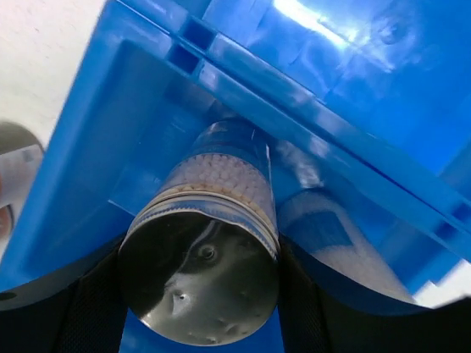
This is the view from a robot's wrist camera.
0.16 metres forward along the gripper axis — would that still leave it short of the blue three-compartment bin at (364,85)? -> nope
aligned with the blue three-compartment bin at (364,85) within 0.05 metres? -> nope
